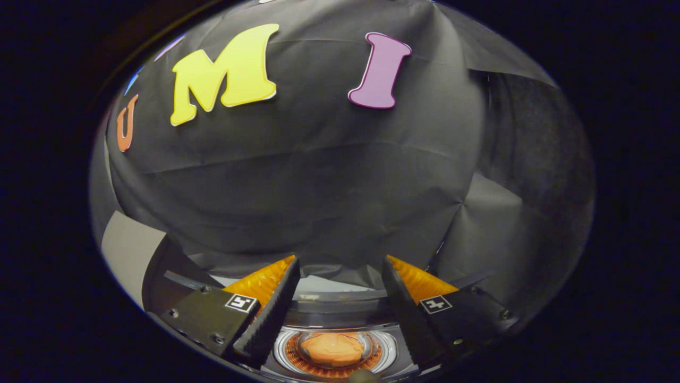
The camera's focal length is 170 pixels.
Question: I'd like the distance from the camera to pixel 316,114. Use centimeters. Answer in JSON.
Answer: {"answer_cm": 38.5}

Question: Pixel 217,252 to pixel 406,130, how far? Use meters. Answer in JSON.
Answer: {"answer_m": 1.069}

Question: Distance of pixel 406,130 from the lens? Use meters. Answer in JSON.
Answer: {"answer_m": 0.424}

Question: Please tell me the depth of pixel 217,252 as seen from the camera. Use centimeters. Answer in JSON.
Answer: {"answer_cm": 67.9}

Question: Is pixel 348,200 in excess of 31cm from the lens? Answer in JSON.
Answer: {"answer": true}

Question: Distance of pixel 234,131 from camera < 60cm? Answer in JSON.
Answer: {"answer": true}

